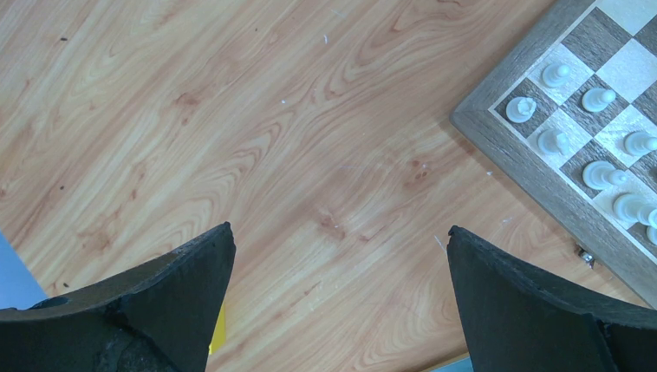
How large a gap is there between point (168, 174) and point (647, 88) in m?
0.396

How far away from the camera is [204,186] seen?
365mm

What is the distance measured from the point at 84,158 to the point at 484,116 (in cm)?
39.5

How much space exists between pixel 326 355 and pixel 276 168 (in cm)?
18.0

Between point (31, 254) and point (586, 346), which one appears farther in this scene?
point (31, 254)

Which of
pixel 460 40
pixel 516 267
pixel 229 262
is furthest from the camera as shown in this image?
pixel 460 40

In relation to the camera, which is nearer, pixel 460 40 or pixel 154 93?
pixel 460 40

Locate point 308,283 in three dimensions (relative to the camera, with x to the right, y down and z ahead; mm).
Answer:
(-18, 90, 344)

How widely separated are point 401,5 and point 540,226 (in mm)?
206

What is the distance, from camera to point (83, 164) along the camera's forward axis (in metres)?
0.404

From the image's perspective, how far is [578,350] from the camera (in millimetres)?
66

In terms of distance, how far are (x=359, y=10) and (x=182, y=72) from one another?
17.5 cm

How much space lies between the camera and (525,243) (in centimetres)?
28.8

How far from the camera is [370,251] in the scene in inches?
12.80

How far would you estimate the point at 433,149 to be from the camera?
0.990 ft

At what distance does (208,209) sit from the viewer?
1.203 ft

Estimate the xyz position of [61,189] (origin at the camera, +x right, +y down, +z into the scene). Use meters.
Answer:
(-0.289, 0.004, 0.415)

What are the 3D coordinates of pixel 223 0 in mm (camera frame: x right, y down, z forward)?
(-94, -167, 341)

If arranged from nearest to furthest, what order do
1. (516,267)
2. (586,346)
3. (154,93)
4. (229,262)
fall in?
(586,346), (516,267), (229,262), (154,93)

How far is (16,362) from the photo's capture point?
53 millimetres

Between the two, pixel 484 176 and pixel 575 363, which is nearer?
pixel 575 363

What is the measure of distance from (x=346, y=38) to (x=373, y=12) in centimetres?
3.0

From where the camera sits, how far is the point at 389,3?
0.987ft
